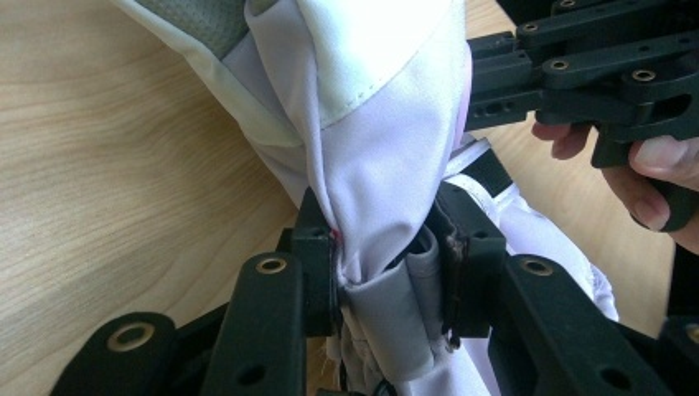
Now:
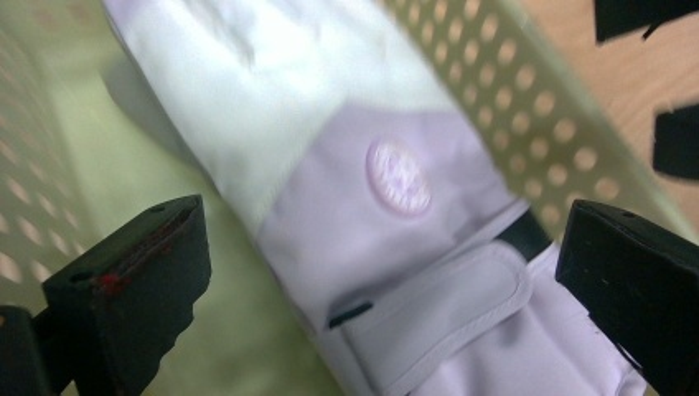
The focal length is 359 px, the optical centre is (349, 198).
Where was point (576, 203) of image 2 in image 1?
moved
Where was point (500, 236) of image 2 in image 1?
moved
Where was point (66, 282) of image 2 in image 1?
on the gripper
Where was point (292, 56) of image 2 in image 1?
out of view
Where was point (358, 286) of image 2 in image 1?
moved
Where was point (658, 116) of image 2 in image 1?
moved
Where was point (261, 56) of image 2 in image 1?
out of view
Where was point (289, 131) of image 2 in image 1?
out of view
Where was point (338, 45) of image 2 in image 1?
out of view
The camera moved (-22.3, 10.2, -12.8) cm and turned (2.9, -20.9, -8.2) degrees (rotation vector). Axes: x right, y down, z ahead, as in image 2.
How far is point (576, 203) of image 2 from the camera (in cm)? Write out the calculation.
Same point in image 1: it moved, so can't triangulate
Estimated depth ≈ 8.3 cm
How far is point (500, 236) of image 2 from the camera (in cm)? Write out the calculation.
Same point in image 1: it moved, so can't triangulate
Estimated depth ≈ 13.2 cm
